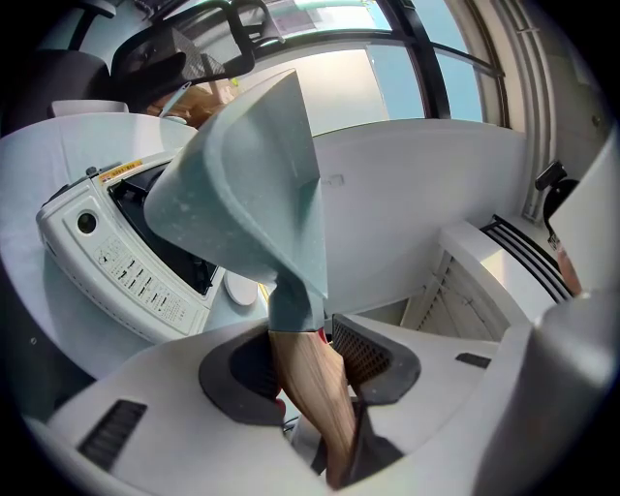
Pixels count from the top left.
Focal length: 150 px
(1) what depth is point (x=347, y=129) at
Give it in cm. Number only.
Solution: 88.6
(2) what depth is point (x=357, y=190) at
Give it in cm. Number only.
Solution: 114.7
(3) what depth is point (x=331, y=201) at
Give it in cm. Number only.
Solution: 119.4
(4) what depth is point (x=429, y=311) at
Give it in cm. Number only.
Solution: 221.7
